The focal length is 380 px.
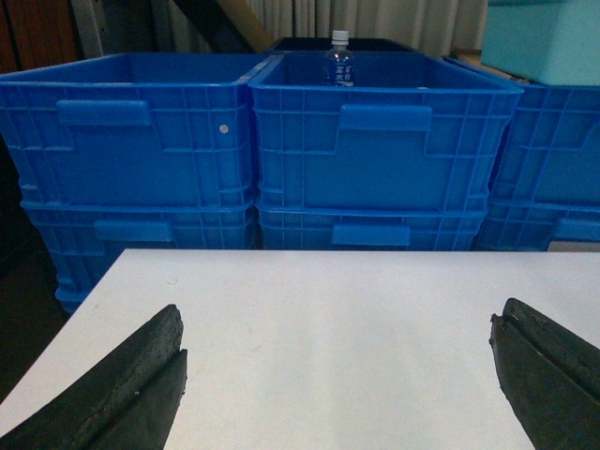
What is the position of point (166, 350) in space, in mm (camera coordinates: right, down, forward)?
(-34, 28, 90)

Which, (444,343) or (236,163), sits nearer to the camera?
(444,343)

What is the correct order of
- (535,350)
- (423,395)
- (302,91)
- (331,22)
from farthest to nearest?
(331,22) > (302,91) > (423,395) > (535,350)

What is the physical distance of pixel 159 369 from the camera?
0.287ft

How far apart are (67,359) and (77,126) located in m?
0.267

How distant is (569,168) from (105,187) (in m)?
0.613

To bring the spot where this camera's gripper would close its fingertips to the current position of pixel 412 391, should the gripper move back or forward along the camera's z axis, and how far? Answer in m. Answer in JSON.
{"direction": "forward", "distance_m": 0.227}

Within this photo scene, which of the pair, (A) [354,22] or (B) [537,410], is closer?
(B) [537,410]

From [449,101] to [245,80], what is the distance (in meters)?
0.236

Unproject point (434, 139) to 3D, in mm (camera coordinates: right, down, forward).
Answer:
(150, -113, 454)

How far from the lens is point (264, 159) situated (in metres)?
0.477

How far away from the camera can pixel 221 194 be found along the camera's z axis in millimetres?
492

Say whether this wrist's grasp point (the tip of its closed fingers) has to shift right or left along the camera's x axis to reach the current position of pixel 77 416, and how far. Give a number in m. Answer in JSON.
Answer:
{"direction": "left", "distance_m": 0.050}

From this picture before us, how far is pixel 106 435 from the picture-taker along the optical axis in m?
0.073

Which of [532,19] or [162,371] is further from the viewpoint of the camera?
[532,19]

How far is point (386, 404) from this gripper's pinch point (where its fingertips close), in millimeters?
254

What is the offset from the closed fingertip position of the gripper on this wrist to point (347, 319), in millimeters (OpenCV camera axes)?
(32, 69, 307)

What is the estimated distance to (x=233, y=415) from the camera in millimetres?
306

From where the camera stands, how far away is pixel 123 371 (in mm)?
76

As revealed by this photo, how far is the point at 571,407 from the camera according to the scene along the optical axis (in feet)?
0.236

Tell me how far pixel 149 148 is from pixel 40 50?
56.1 cm

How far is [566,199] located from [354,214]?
0.993 ft

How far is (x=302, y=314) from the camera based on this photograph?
41.2cm

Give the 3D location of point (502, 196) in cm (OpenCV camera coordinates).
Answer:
(27.4, -5.3, 53.5)

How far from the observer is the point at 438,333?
39.0cm

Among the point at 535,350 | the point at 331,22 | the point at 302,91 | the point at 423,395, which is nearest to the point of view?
the point at 535,350
